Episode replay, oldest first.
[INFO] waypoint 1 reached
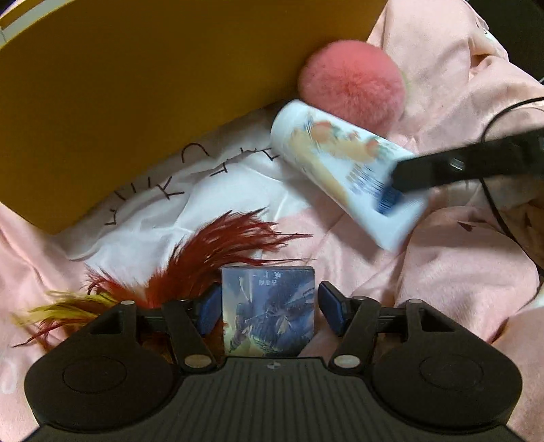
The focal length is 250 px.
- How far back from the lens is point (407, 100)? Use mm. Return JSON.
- {"result_mm": 180}
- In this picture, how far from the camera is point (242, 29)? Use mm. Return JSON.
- {"result_mm": 99}
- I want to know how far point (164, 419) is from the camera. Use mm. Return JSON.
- {"result_mm": 38}
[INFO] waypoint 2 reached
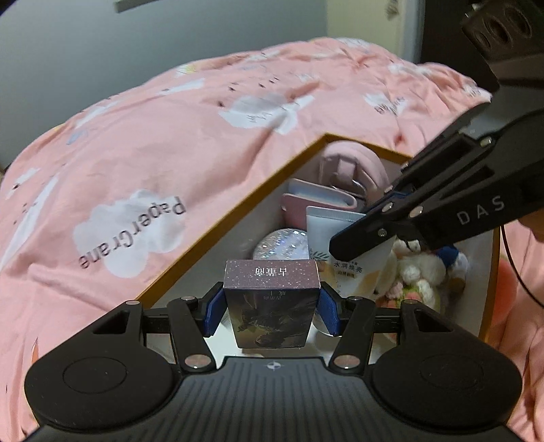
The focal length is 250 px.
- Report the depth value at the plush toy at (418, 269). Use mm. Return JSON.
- {"result_mm": 189}
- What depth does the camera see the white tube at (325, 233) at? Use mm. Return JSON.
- {"result_mm": 147}
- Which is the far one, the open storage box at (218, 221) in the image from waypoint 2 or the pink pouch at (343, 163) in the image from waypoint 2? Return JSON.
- {"result": "pink pouch"}
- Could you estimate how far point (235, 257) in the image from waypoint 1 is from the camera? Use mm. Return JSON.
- {"result_mm": 153}
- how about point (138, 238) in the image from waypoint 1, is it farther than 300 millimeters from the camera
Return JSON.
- {"result": false}
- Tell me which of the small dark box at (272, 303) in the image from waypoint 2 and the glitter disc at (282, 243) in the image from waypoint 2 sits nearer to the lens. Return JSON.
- {"result": "small dark box"}
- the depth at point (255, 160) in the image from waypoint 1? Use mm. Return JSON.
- {"result_mm": 189}
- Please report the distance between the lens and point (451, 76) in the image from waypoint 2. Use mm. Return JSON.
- {"result_mm": 548}
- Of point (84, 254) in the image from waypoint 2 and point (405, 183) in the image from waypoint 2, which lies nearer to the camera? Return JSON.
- {"result": "point (405, 183) in the image from waypoint 2"}
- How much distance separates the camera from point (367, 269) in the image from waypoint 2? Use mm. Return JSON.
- {"result_mm": 149}
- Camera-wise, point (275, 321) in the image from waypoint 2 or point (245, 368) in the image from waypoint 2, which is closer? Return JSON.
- {"result": "point (245, 368) in the image from waypoint 2"}
